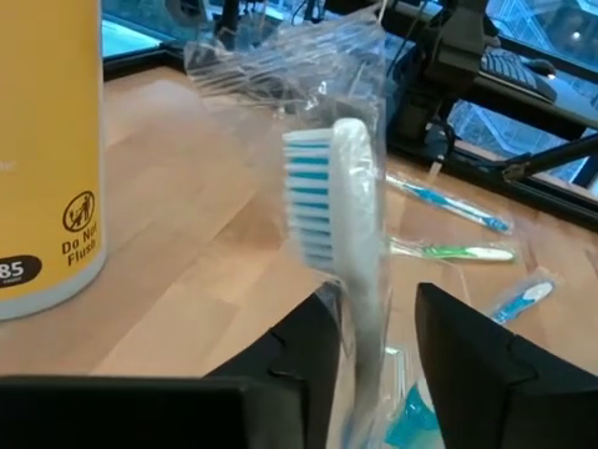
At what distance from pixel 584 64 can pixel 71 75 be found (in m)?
3.61

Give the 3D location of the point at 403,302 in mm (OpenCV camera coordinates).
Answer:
(83, 62, 313)

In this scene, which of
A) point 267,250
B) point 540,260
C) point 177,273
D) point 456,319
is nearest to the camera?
point 456,319

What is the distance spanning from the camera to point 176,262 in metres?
0.29

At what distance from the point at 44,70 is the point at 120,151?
0.23 m

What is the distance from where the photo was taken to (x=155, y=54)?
1.921 feet

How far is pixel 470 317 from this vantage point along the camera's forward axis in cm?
7.9

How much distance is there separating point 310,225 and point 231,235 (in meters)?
0.24

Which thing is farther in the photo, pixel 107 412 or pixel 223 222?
pixel 223 222

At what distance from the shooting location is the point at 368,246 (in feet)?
0.32

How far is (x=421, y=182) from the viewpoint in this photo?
49.5cm

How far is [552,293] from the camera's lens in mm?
372

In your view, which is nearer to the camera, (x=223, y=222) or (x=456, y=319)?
(x=456, y=319)

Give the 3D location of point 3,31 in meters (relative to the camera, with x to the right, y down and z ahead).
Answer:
(-0.105, -0.068, 0.155)

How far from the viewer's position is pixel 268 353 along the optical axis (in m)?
0.07

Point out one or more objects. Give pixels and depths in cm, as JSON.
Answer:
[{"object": "wrapped toothbrush", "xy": [343, 206], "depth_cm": 9.4}]

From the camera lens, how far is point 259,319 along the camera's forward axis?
0.27 meters

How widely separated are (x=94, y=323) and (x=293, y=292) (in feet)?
0.41
